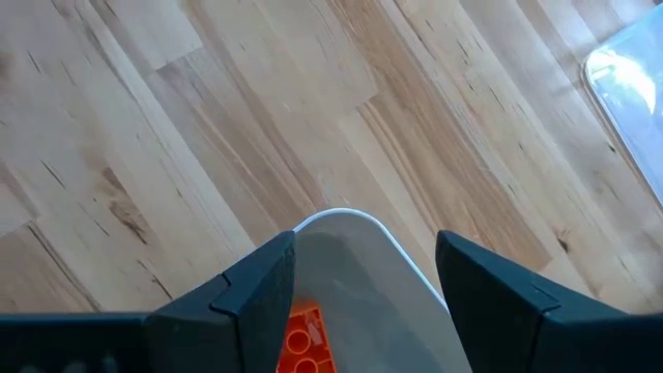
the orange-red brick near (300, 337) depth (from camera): 8 in.
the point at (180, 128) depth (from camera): 8 in.
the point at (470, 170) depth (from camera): 10 in.
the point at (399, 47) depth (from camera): 10 in.
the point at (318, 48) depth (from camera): 9 in.
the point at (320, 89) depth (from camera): 9 in.
